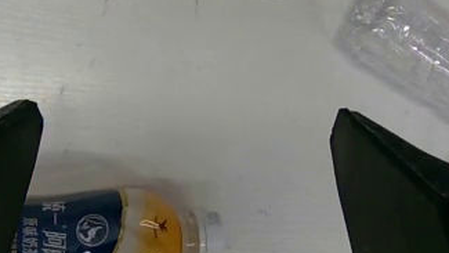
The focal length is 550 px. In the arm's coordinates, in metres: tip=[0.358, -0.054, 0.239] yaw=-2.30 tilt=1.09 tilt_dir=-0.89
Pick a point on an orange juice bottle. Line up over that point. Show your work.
Orange juice bottle: at (105, 244)
Going straight down, the gripper lands at: (100, 138)
Gap right in the picture ~ -0.001 m
Gap up in the picture ~ -0.059 m
Picture right, in the arm's axes = (cos(yaw), sin(yaw)) = (cos(-2.30), sin(-2.30)) = (-0.666, -0.746)
Picture up, in the arm's axes = (-sin(yaw), cos(yaw)) = (0.746, -0.666)
Move = gap right * picture right + gap up * picture up = -0.001 * (-0.666, -0.746) + (-0.059) * (0.746, -0.666) = (-0.043, 0.040) m
Goal = tip + move = (0.358, -0.054) + (-0.043, 0.040) = (0.315, -0.014) m
Length of the move = sqrt((-0.043)**2 + 0.040**2) = 0.059 m
Lined up already (within 0.02 m)? 0.059 >= 0.02, so no
